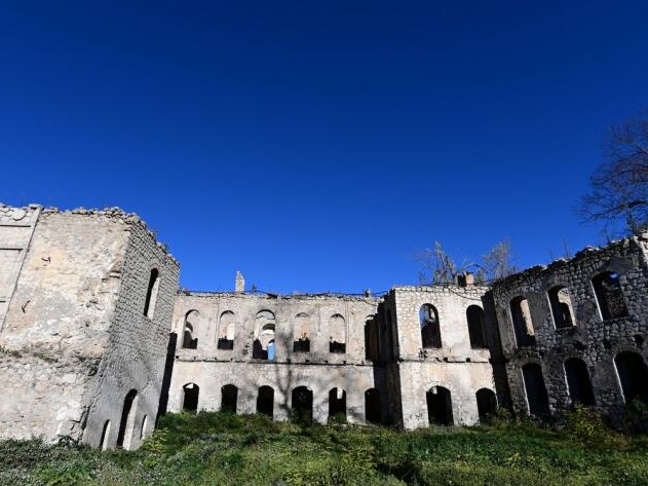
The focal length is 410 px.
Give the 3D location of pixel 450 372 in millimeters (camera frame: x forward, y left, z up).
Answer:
(18477, -5606, -5832)

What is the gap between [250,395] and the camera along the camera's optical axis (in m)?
20.3

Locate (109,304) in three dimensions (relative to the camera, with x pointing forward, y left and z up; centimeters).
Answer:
(1092, 592, -172)

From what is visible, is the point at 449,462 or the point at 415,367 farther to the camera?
the point at 415,367

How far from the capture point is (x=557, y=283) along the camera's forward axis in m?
16.5

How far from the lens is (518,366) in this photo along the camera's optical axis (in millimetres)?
17380

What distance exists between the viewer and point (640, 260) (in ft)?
46.2

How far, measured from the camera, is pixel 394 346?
19391 millimetres

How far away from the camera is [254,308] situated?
22029 mm

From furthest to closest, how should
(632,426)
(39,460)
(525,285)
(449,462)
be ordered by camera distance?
1. (525,285)
2. (632,426)
3. (449,462)
4. (39,460)

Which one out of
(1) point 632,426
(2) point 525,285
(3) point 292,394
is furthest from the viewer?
(3) point 292,394

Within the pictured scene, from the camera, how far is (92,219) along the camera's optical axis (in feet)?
38.8

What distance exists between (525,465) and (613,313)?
30.8 ft

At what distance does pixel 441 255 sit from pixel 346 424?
55.1 ft

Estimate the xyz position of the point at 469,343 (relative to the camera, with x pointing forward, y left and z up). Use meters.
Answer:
(19.17, -6.71, -4.70)

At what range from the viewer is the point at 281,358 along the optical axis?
21.1 m

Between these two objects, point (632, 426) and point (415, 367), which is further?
point (415, 367)

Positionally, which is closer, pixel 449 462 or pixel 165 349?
pixel 449 462

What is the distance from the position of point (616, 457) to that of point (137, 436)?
13243 mm

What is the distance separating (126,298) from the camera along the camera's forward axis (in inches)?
460

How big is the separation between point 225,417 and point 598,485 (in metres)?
14.1

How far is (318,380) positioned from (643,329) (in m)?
13.5

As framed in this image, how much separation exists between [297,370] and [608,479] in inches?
571
